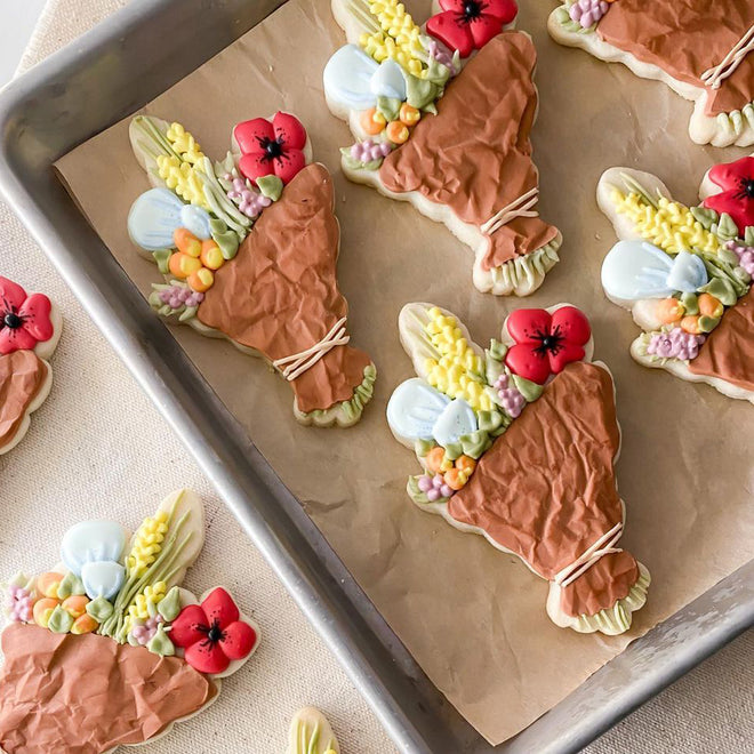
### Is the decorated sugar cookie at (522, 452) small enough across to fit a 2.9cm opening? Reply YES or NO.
NO

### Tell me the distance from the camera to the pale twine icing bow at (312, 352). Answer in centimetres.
Looks like 45.8cm.

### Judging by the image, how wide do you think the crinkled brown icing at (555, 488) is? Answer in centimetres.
Roughly 4.8cm.

